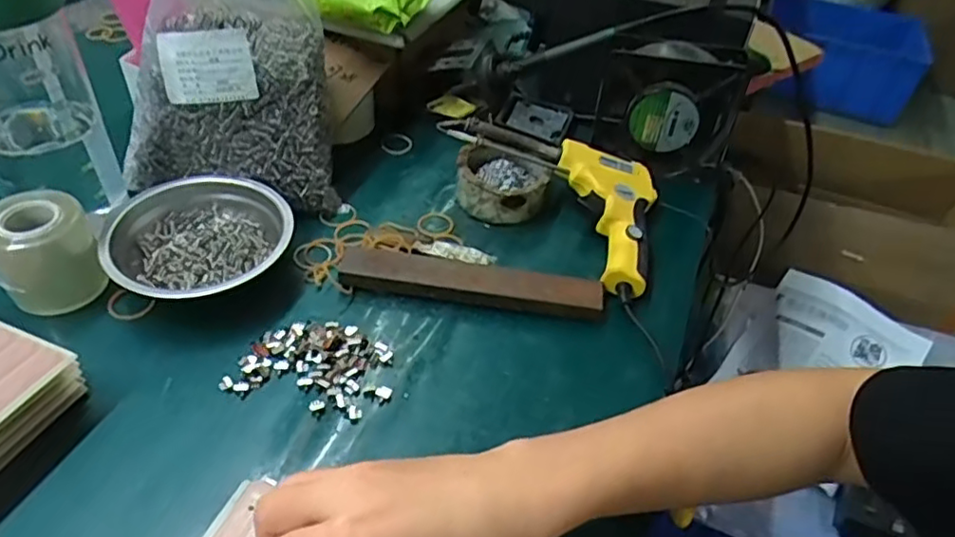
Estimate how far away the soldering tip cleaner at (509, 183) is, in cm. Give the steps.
Endpoints: (456, 167), (545, 200)
Actual size ≈ 8.4 cm
Size in the image = √((545 − 456)² + (200 − 167)²) = 95 px
Focal length ≈ 630 px
Distance from the camera = focal length × actual size / size in the image = 630 × 8.4 / 95 = 55.7 cm
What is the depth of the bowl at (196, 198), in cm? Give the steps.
Endpoints: (100, 261), (293, 212)
Actual size ≈ 14.8 cm
Size in the image = √((293 − 100)² + (261 − 212)²) = 199 px
Distance from the camera = focal length × actual size / size in the image = 630 × 14.8 / 199 = 46.9 cm
